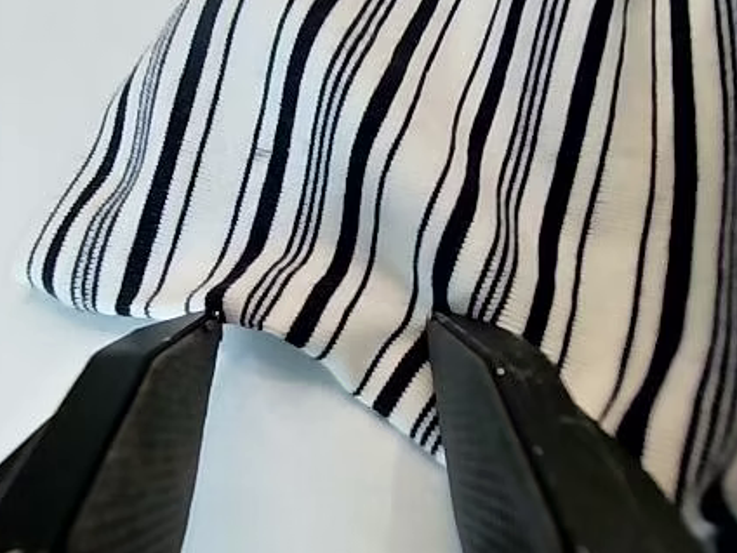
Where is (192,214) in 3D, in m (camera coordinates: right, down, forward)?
(-0.038, -0.013, 0.110)

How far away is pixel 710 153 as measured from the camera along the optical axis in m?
0.10

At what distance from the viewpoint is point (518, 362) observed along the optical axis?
72mm

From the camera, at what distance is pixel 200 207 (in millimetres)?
111

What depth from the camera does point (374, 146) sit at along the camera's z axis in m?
0.11

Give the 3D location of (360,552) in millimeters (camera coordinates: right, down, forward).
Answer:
(-1, 48, 90)

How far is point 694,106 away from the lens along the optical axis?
105 millimetres

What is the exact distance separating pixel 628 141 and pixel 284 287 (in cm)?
7.1

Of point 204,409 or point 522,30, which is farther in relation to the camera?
point 522,30

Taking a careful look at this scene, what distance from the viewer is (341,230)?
0.10 metres

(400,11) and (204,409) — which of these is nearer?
(204,409)

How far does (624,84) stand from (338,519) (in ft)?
0.33

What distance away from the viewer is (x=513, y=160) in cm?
10.4

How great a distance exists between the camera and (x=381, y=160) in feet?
0.34

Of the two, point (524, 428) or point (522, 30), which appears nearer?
point (524, 428)

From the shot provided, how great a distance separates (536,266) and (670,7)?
65 mm

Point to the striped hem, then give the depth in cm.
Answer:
(301,206), 10.8 cm

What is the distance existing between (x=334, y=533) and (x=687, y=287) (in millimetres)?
75
